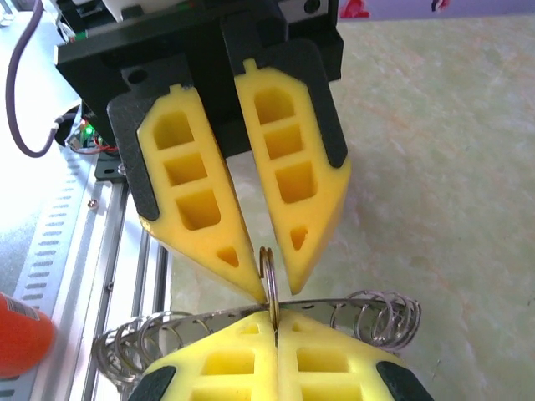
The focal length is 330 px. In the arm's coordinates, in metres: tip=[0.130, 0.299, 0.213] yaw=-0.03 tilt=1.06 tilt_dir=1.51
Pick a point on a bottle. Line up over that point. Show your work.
Bottle: at (27, 329)
Where the gripper would land: (266, 396)
Gap right in the picture ≈ -0.178 m
Gap up in the picture ≈ 0.042 m
Picture right, in the arm's axes = (cos(yaw), sin(yaw)) = (cos(-0.03), sin(-0.03)) = (1.000, -0.030)
Picture up, in the arm's axes = (-sin(yaw), cos(yaw)) = (0.030, 1.000)
Move = gap right × picture right + gap up × picture up = -0.178 × (1.000, -0.030) + 0.042 × (0.030, 1.000) = (-0.177, 0.047) m
Target = tip + move = (0.130, 0.299) + (-0.177, 0.047) = (-0.047, 0.346) m
Distance to move = √((-0.177)² + 0.047²) = 0.183 m
Lined up already (within 0.02 m)? 0.183 ≥ 0.02, so no
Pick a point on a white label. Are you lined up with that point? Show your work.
White label: at (15, 307)
Where the gripper would land: (266, 396)
Gap right in the picture ≈ -0.183 m
Gap up in the picture ≈ 0.054 m
Picture right, in the arm's axes = (cos(yaw), sin(yaw)) = (cos(-0.03), sin(-0.03)) = (1.000, -0.030)
Picture up, in the arm's axes = (-sin(yaw), cos(yaw)) = (0.030, 1.000)
Move = gap right × picture right + gap up × picture up = -0.183 × (1.000, -0.030) + 0.054 × (0.030, 1.000) = (-0.181, 0.059) m
Target = tip + move = (0.130, 0.299) + (-0.181, 0.059) = (-0.051, 0.358) m
Distance to move = √((-0.181)² + 0.059²) = 0.190 m
Lined up (within 0.02 m)? 0.190 ≥ 0.02, so no
